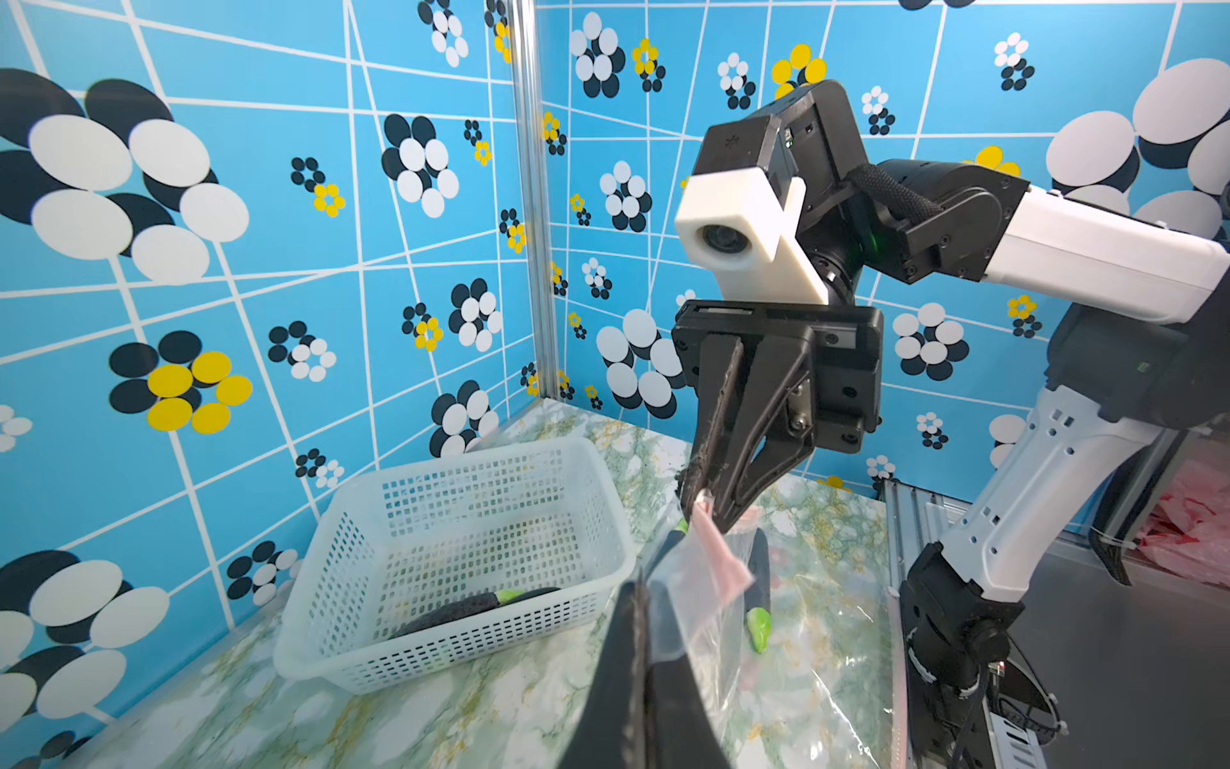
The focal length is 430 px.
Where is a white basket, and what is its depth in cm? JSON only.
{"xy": [433, 532], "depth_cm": 63.8}
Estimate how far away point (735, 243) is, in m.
0.165
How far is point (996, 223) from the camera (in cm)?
24.2
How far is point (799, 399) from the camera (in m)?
0.200
